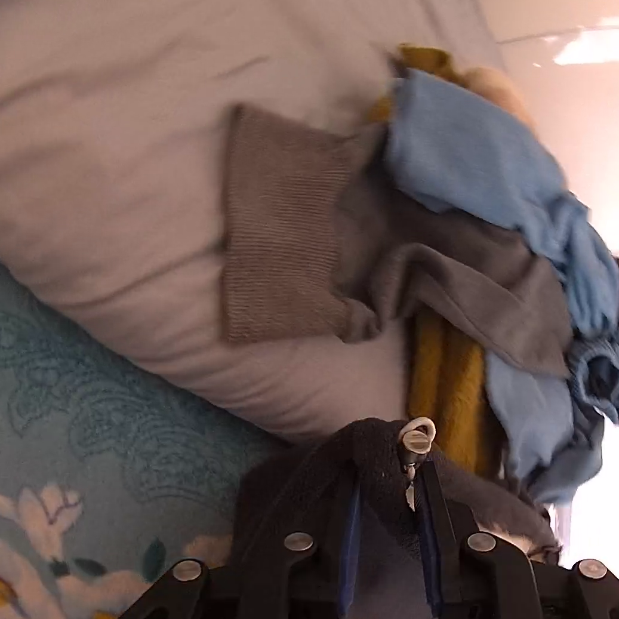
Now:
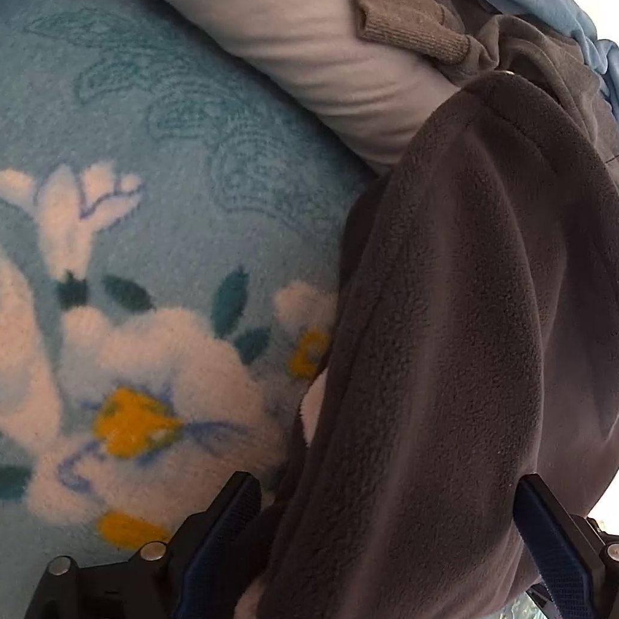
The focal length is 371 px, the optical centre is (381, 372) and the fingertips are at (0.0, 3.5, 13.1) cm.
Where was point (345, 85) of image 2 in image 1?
[222, 388]
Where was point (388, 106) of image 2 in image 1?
[265, 398]
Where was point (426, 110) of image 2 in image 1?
[304, 390]
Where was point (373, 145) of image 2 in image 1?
[257, 421]
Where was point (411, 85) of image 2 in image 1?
[289, 369]
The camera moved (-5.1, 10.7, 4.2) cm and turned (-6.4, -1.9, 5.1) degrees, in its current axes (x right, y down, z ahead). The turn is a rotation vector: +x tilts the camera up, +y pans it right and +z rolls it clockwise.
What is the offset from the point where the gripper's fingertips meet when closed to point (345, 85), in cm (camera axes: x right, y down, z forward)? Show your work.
Match in image 1: (222, 388)
Lens distortion: too large to triangulate
Depth by eye ~ 11.2 cm
Right of the camera ~ -1.4 cm
Down from the camera ~ -11.3 cm
Offset = (right, down, depth) - fingertips = (-1.4, -11.3, 11.2) - (0.0, 3.5, 13.1) = (-1.4, -14.8, -1.9) cm
Between the fingers? no
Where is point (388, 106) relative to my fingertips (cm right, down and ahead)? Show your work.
Match in image 1: (265, 398)
Lens distortion: too large to triangulate
Depth by eye ~ 12.4 cm
Right of the camera ~ 0.3 cm
Down from the camera ~ -11.0 cm
Offset = (right, down, depth) - fingertips = (0.3, -11.0, 12.4) - (0.0, 3.5, 13.1) = (0.3, -14.5, -0.7) cm
Between the fingers? no
